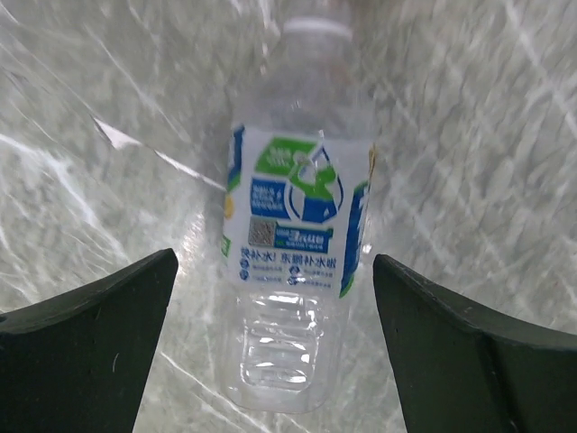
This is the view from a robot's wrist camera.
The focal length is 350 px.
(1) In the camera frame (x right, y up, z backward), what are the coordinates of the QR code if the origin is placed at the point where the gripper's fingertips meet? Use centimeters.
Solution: (-0.5, 1.1, -0.3)
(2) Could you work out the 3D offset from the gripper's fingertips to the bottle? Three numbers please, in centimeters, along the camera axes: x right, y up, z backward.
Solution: (1.2, 4.3, 0.7)
